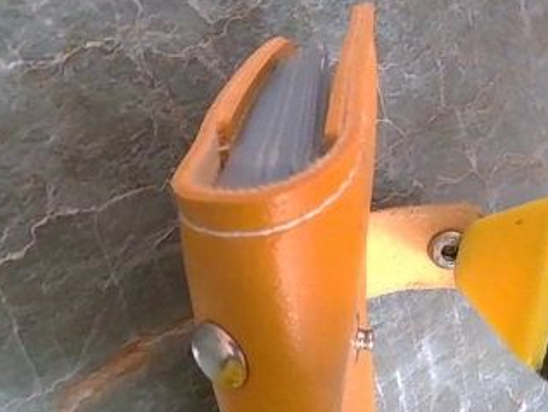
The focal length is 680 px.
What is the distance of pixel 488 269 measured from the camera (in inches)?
5.67

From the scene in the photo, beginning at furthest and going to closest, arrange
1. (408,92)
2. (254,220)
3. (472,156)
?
(472,156), (408,92), (254,220)

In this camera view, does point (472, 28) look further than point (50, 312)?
Yes

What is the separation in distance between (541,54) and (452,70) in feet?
0.153

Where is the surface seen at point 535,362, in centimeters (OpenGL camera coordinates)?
(4.9, -2.9, -12.6)

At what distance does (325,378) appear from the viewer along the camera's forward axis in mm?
68

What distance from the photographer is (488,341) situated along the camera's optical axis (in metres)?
0.208

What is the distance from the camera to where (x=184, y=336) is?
0.444ft

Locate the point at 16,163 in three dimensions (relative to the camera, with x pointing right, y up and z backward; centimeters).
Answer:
(-4.2, 0.7, -11.1)

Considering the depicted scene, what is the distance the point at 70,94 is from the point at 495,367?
0.520ft

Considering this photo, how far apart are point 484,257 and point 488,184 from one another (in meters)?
0.058

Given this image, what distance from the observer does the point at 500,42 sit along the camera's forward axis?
0.195 m

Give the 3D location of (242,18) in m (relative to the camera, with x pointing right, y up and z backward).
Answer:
(-0.006, 0.038, -0.137)

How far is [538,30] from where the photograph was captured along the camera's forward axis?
0.208 m

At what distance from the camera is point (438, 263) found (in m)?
0.157

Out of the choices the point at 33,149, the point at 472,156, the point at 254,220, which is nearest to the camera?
the point at 254,220

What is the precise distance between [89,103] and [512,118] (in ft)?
0.441

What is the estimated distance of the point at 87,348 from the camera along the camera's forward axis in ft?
0.401

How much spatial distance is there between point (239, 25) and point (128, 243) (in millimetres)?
49

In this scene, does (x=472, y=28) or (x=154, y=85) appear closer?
(x=154, y=85)

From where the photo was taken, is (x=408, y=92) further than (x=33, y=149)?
Yes

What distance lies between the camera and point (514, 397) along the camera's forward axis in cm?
22.2

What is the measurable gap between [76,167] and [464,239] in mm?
88
